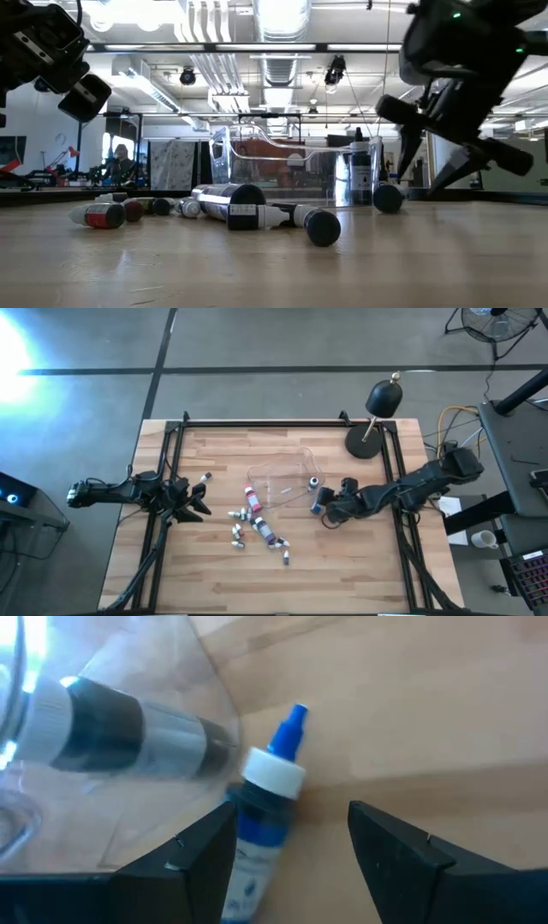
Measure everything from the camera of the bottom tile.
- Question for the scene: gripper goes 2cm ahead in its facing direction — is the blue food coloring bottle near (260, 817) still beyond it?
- no
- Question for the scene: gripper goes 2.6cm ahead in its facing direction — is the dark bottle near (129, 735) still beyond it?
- no
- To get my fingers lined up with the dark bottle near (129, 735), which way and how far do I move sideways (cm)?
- left by 6.7cm
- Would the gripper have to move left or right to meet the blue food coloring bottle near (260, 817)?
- left
